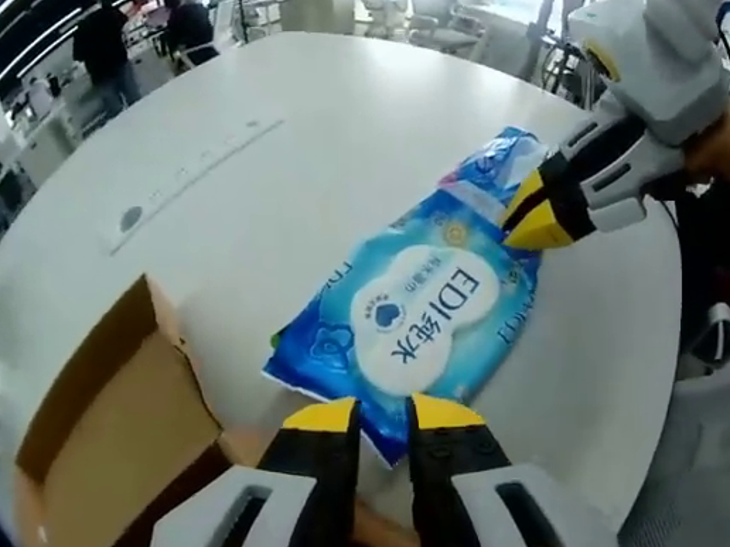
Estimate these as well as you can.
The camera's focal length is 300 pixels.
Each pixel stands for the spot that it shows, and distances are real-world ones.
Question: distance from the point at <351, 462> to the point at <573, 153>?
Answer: about 19.9 cm

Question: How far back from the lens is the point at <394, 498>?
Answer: about 14.8 cm

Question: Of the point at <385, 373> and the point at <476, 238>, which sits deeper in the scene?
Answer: the point at <476, 238>

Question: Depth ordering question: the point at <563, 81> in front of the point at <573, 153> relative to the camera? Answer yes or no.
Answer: no

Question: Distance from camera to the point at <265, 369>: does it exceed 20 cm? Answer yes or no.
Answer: no

